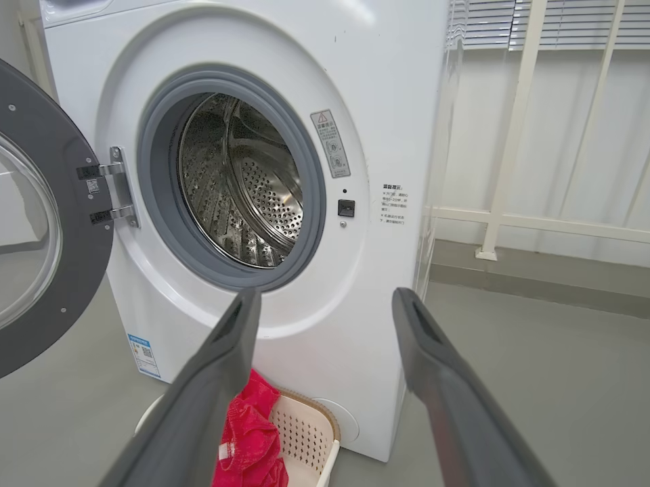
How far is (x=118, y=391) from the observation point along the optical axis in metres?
0.80

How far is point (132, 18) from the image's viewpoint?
488 millimetres

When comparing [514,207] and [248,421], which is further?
[514,207]

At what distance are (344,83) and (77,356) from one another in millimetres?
1055

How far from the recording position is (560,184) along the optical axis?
131.4cm

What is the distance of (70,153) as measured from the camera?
0.54m

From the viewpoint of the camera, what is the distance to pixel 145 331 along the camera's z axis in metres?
0.74

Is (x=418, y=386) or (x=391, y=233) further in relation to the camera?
(x=391, y=233)

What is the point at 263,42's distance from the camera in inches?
17.66

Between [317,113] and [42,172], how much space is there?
0.44 metres

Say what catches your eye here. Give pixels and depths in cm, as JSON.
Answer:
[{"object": "white railing", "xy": [593, 226], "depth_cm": 124.8}, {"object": "low kerb", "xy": [560, 290], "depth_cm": 120.4}, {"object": "open door", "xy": [79, 270], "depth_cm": 56.6}]

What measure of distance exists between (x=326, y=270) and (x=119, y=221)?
432mm

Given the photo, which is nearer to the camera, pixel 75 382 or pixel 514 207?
pixel 75 382

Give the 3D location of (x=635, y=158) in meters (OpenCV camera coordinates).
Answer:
(1.107, -0.304, 1.197)

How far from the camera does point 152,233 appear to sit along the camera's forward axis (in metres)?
0.65

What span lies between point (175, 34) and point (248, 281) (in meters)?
0.39

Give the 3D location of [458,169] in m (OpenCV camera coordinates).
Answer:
(0.551, -0.307, 1.421)

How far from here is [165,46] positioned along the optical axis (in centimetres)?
50.1
